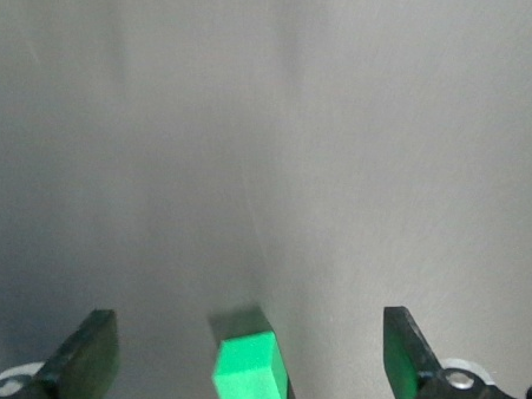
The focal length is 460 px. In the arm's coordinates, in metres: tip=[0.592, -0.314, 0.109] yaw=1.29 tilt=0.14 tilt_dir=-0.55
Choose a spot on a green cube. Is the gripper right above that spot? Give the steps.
Green cube: at (250, 381)
Where the gripper would land: (270, 226)
Gap right in the image ≈ -0.012 m
Gap up in the image ≈ -0.081 m
Image right, in the arm's axes = (cos(yaw), sin(yaw)) = (cos(1.29), sin(1.29)) = (0.277, 0.961)
Image up, in the arm's axes = (-sin(yaw), cos(yaw)) = (-0.961, 0.277)
Move = gap right × image right + gap up × image up = -0.012 × (0.277, 0.961) + (-0.081) × (-0.961, 0.277) = (0.075, -0.034) m
Target = tip + move = (0.592, -0.314) + (0.075, -0.034) = (0.667, -0.348) m
Distance to move = √(0.075² + (-0.034)²) = 0.082 m
Lined up (within 0.02 m)? 0.082 ≥ 0.02, so no
